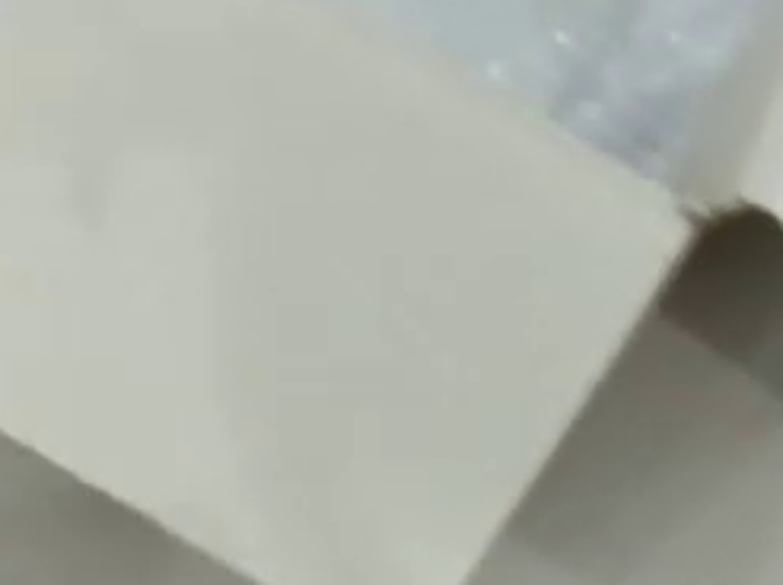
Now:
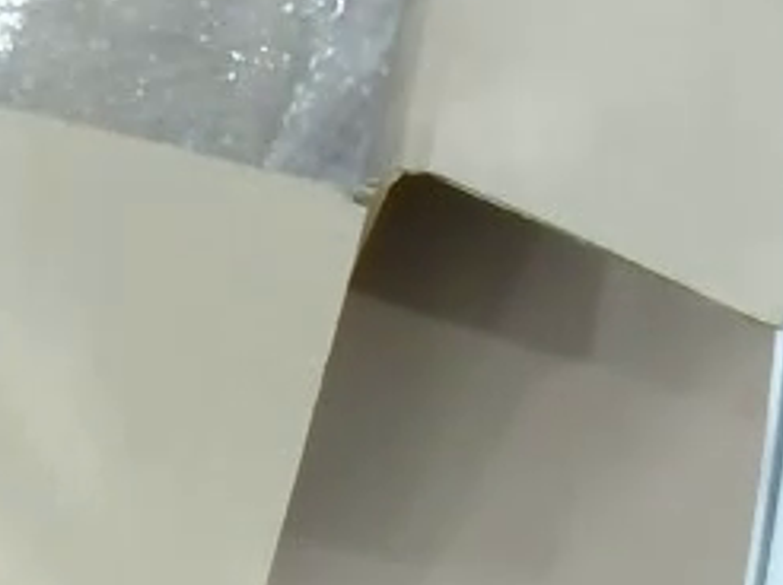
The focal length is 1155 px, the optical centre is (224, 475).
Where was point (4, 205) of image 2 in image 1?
[313, 107]
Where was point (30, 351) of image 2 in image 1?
[298, 273]
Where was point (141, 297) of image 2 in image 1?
[434, 251]
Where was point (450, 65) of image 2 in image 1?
out of view
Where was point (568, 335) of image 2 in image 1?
out of view
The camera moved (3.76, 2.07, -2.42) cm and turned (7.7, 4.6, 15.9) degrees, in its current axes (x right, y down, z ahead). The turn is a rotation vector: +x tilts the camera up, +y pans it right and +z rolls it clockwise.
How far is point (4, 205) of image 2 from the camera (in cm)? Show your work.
In image 1: (313, 107)
Lens distortion: too large to triangulate
Estimated depth ~ 29.1 cm
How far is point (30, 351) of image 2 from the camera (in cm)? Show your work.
In image 1: (298, 273)
Lens distortion: small
Corrected for the turn = (298, 273) rotated by (-7.7, -4.6, -15.9) degrees = (170, 429)
Disparity in x = 170 - 30 = 140 px
Pixels from centre = 170 - 224 = -54 px
Depth = (focal length * move right - pixels from centre * move ahead) / disparity = (1155 * 3.76 - (-54) * (-2.42)) / 140 = (4342.8 - 130.68) / 140 = 4212.12 / 140 = 30.1 cm
